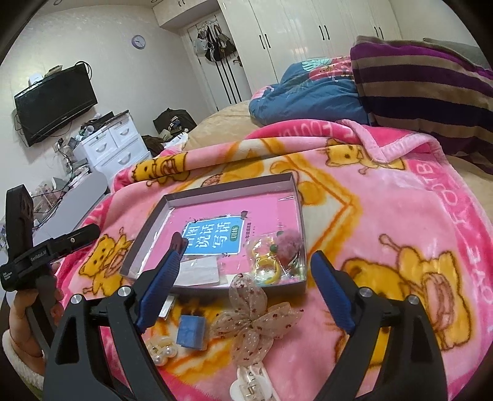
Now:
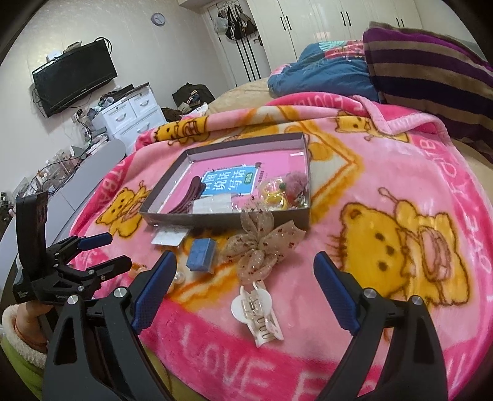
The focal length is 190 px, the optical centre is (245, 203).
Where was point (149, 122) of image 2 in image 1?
[130, 152]
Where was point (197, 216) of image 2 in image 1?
[181, 287]
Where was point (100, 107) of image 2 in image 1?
[81, 136]
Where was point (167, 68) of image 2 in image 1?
[147, 93]
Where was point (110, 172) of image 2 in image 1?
[88, 217]
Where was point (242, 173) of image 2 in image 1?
[226, 226]
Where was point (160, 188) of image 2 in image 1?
[140, 244]
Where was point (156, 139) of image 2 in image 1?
[134, 179]
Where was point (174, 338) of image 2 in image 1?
out of view
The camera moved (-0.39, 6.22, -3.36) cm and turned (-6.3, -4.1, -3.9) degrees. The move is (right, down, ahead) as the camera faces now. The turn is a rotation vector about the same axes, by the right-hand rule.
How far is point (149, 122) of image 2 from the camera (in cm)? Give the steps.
In image 1: (130, 152)
Lens distortion: too large to triangulate
Estimated depth ≈ 138.7 cm
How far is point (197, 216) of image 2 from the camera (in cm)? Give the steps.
In image 1: (181, 287)
Lens distortion: too large to triangulate
Estimated depth ≈ 27.4 cm
